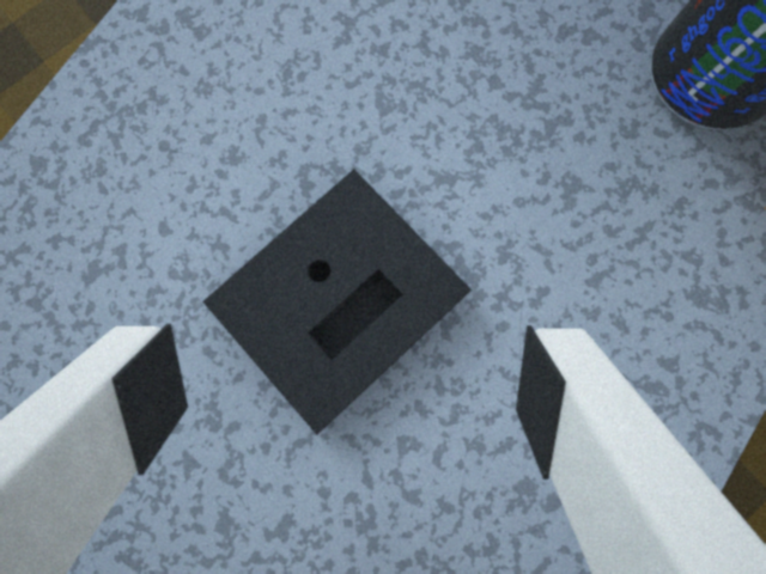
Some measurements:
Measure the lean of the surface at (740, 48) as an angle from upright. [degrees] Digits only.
0
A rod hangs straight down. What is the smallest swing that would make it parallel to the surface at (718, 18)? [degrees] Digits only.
0
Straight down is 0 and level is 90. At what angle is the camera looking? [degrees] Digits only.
9
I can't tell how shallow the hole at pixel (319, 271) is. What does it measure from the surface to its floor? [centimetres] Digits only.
1
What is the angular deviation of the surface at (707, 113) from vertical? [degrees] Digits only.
0
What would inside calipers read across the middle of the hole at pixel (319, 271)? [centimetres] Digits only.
1
